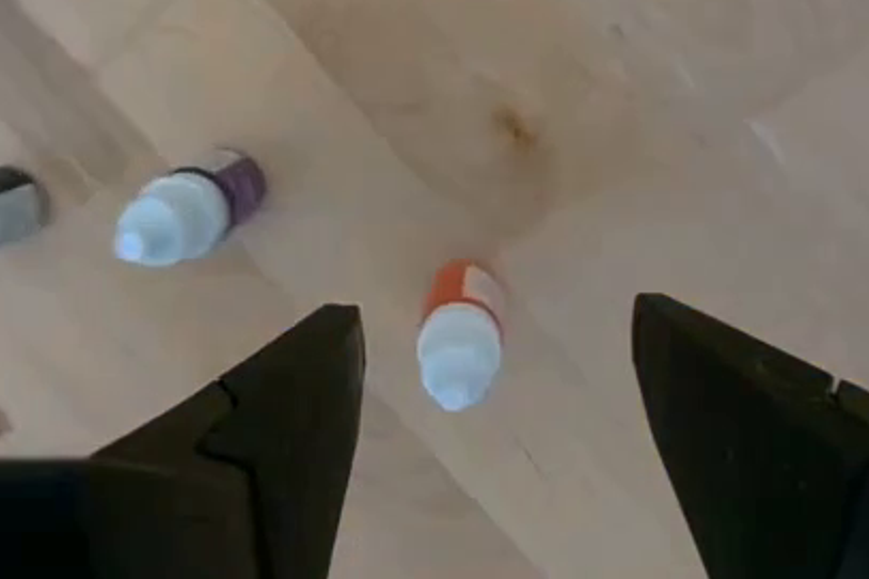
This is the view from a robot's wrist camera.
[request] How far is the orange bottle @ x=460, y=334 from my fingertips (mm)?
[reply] It's 24 mm.
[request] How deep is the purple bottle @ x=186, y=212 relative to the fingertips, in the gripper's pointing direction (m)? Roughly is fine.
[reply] Close to 0.03 m.
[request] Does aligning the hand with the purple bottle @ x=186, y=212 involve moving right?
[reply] No.
